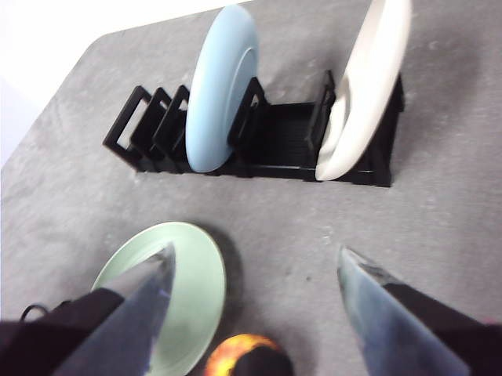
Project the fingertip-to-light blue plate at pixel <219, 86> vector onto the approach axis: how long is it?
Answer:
Estimated 240 mm.
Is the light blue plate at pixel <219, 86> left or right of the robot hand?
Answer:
Left, that's it.
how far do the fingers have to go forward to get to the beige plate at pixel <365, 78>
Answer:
The beige plate at pixel <365, 78> is 157 mm ahead.
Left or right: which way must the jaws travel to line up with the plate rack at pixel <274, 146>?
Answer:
Should be right.
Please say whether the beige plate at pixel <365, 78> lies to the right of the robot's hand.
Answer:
Yep.
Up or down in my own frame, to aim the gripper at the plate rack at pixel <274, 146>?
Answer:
In the gripper's own frame, pointing straight at the plate rack at pixel <274, 146> requires the gripper to move down.
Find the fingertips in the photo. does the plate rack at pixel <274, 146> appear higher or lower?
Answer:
In the photo, the plate rack at pixel <274, 146> appears higher than the fingertips.
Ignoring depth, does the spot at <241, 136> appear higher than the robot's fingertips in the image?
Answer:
Yep.
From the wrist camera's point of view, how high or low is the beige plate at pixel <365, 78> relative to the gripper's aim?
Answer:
Move 52 mm up.
